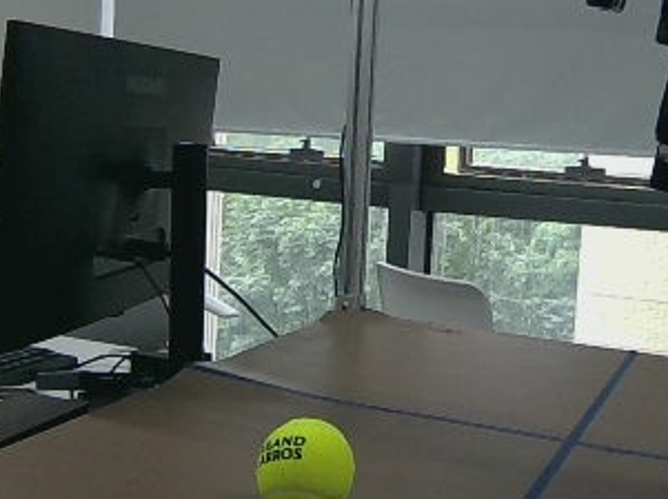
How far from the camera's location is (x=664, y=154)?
786 mm

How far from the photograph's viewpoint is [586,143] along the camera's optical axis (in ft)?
8.006

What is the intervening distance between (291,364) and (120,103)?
1.128 ft

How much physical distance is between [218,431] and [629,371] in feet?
1.678

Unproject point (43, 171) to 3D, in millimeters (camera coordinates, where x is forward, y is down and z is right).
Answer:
(1010, -76, -280)

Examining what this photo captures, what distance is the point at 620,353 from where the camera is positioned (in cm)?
125.3

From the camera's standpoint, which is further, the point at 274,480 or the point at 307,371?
the point at 307,371

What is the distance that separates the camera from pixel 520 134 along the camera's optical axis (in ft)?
8.170

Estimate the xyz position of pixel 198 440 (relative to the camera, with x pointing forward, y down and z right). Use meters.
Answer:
(0.878, 0.157, -0.111)

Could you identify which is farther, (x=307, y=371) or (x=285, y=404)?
(x=307, y=371)

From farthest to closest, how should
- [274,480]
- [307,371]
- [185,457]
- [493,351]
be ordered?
[493,351] → [307,371] → [185,457] → [274,480]

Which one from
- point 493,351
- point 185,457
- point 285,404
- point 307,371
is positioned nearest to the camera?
point 185,457

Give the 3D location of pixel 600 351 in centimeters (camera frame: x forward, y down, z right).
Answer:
(125.8, 12.5, 32.5)

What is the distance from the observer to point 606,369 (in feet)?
3.856

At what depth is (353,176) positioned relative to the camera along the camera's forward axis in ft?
4.533

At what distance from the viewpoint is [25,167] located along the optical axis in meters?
0.979

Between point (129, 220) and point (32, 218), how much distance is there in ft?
0.674

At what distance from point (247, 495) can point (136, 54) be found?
58.6 cm

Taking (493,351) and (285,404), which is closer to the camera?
(285,404)

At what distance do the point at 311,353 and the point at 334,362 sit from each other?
0.046 m

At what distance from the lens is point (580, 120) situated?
2.438 metres

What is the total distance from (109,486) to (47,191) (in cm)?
35.9

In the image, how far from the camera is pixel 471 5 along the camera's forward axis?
2489 millimetres
